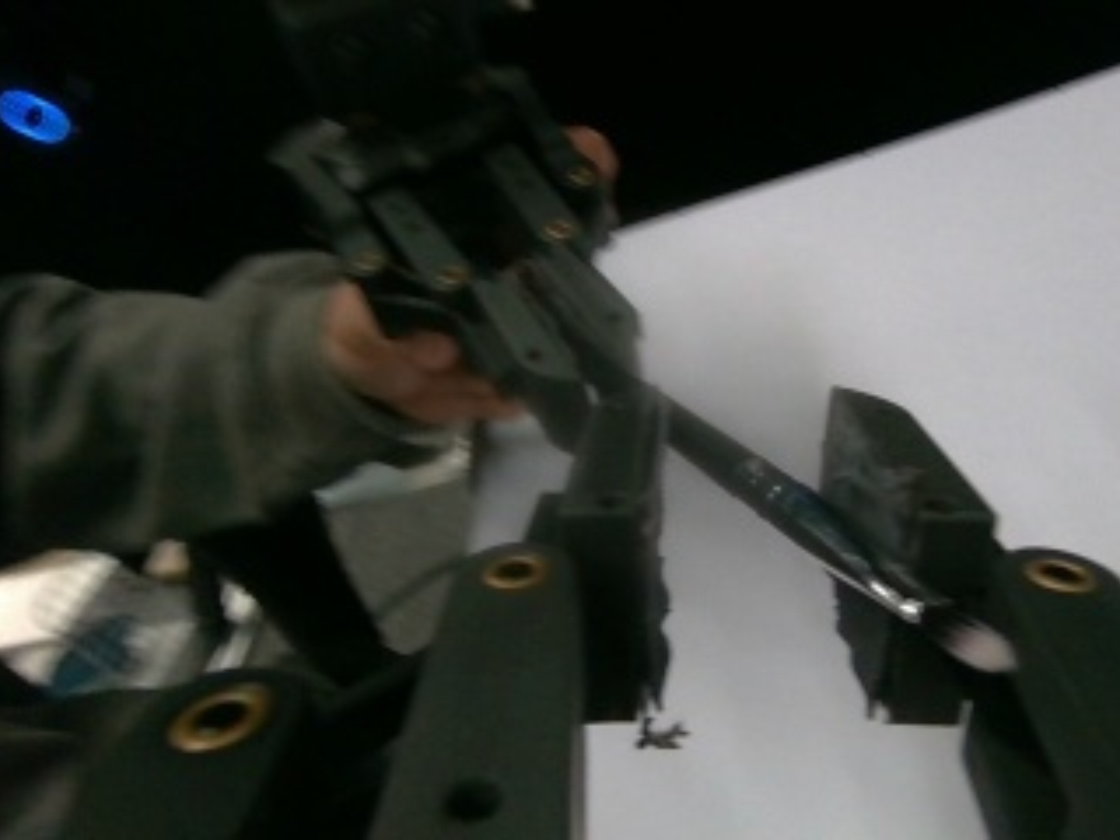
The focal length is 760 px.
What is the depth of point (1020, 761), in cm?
6.1
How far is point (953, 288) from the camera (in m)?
0.36
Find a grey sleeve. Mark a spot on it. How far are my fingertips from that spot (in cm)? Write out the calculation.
Where the fingertips would meet: pixel (727, 463), depth ≈ 11.2 cm
Grey sleeve: pixel (145, 411), depth ≈ 30.8 cm
Forward = object depth - fingertip depth = 30.8 - 11.2 = 19.6 cm
Right of the fingertips ≈ -22.1 cm
Down from the fingertips ≈ -1.0 cm
Distance = √(forward² + right² + down²) = √(19.6² + (-22.1)² + (-1.0)²) = 29.6 cm
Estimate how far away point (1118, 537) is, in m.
0.24
